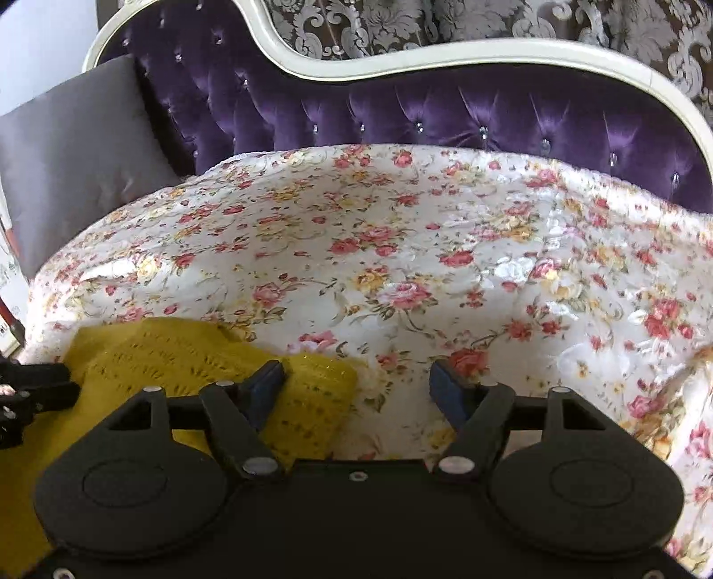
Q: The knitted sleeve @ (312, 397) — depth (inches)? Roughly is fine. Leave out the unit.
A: 5
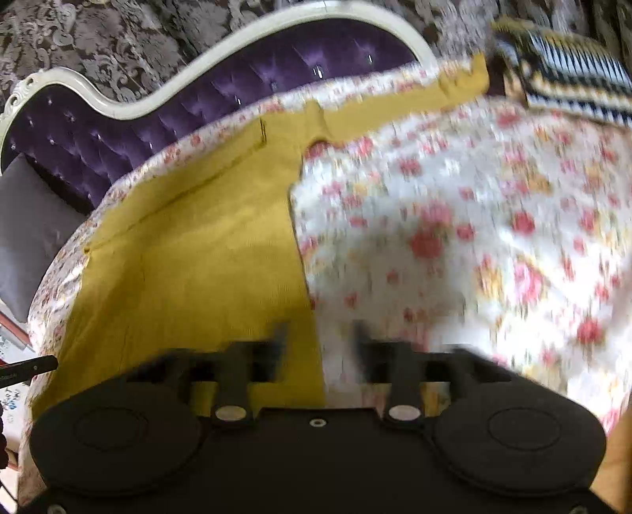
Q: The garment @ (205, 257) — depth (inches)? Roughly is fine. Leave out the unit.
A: 10
